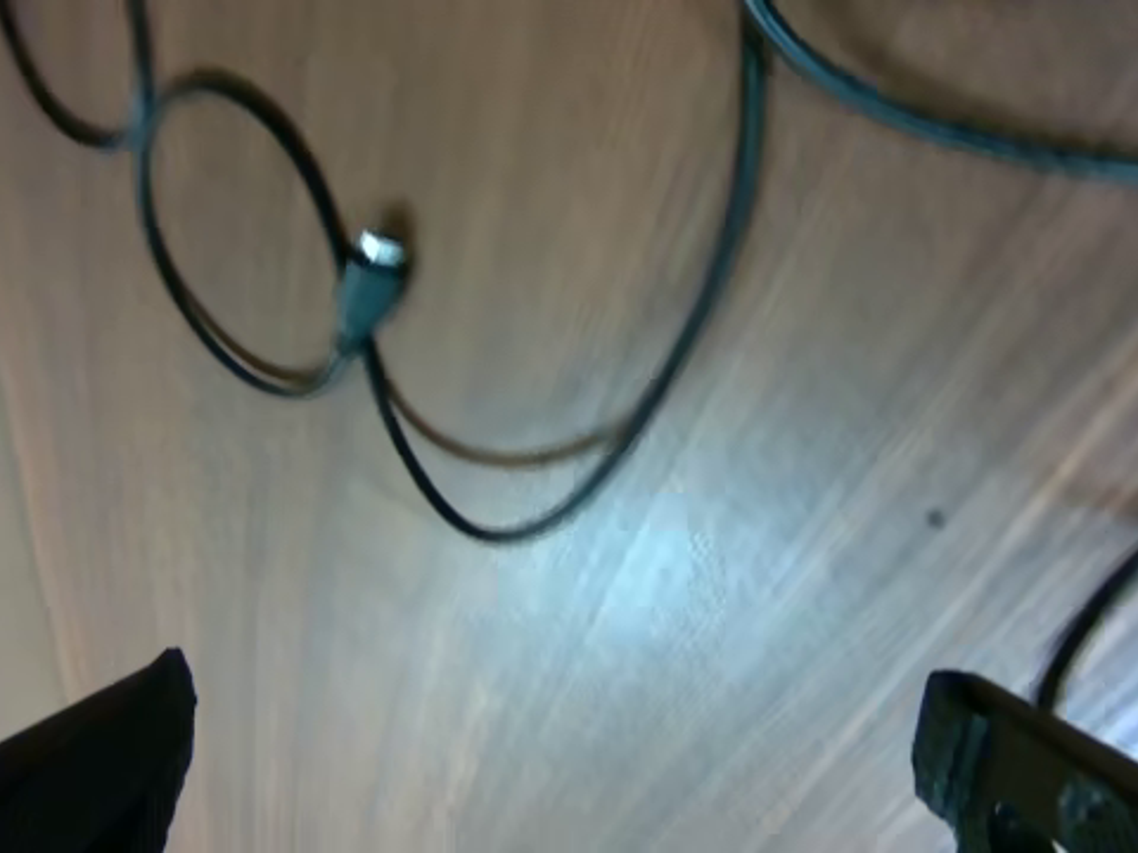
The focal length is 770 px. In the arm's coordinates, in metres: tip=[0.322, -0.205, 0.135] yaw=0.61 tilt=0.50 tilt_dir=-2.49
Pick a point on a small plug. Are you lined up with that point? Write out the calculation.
Small plug: pixel (373, 273)
Where the gripper would land: (824, 350)
Offset right in the picture ≈ -0.152 m
Offset up in the picture ≈ 0.003 m
Picture right, in the arm's axes = (cos(yaw), sin(yaw)) = (cos(0.61), sin(0.61)) = (0.820, 0.573)
Picture up, in the arm's axes = (-sin(yaw), cos(yaw)) = (-0.573, 0.820)
Move = offset right × picture right + offset up × picture up = -0.152 × (0.820, 0.573) + 0.003 × (-0.573, 0.820) = (-0.126, -0.085) m
New position = tip + move = (0.322, -0.205) + (-0.126, -0.085) = (0.196, -0.290) m
Distance to move = √((-0.126)² + (-0.085)²) = 0.152 m
Lined up (within 0.02 m)? 0.152 ≥ 0.02, so no
